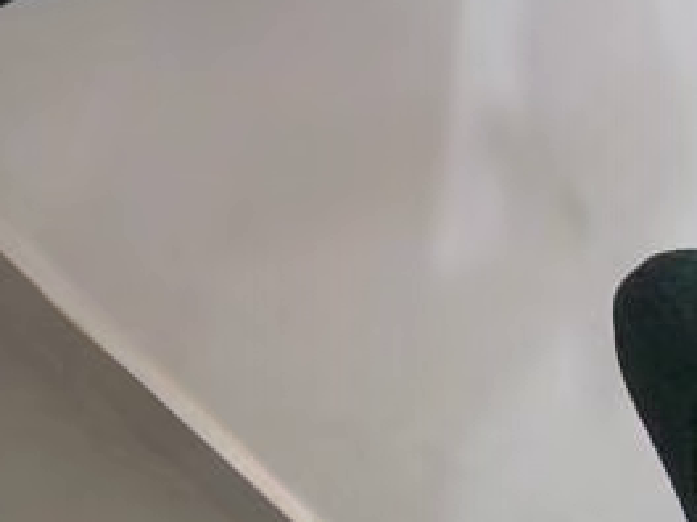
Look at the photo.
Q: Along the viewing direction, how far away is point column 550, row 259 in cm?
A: 60.0 centimetres
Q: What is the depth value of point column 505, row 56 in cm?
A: 54.8 centimetres
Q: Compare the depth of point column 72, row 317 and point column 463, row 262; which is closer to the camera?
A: point column 463, row 262
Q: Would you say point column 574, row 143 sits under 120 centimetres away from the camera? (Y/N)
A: Y
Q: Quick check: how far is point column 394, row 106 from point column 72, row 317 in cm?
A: 40.2 centimetres
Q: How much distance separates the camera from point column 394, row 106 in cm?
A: 59.8 centimetres
